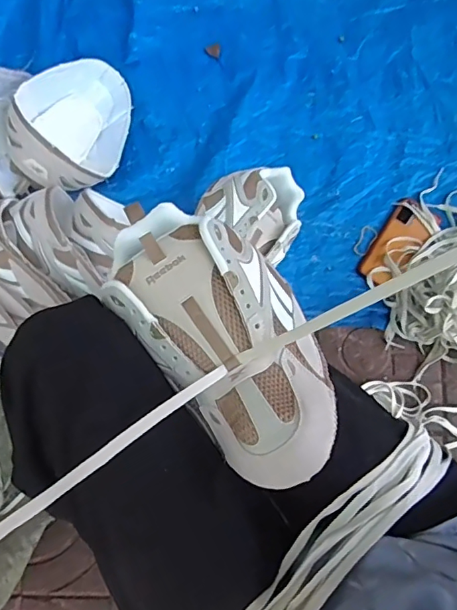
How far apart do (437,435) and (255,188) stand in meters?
0.475

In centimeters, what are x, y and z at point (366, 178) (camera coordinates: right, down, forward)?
(23.6, -21.4, 86.7)

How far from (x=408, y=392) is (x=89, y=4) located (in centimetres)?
87.2

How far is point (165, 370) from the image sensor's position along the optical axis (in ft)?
1.262

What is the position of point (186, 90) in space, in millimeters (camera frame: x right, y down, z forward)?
(-75, -375, 903)

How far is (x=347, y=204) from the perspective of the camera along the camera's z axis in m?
0.854

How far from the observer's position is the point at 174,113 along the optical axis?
888 millimetres

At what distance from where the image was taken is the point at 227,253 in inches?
15.07

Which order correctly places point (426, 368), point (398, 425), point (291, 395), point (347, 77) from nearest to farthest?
1. point (291, 395)
2. point (398, 425)
3. point (426, 368)
4. point (347, 77)

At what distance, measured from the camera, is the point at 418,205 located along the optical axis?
84.7 cm

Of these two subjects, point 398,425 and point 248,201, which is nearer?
point 398,425

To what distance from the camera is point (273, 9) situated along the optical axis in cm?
95.2

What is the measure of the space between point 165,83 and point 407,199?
0.468 m

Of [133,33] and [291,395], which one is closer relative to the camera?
[291,395]

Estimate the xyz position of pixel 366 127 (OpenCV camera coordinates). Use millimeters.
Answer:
(242, -308, 894)

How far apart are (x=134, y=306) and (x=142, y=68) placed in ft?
2.236

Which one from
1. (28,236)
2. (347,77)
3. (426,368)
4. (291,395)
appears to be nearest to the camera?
(291,395)

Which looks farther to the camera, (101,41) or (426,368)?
(101,41)

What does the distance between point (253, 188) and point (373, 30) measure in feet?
1.494

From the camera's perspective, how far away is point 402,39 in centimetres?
92.8

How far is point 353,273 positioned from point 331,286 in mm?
44

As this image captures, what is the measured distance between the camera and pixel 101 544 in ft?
1.153

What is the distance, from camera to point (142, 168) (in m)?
0.846
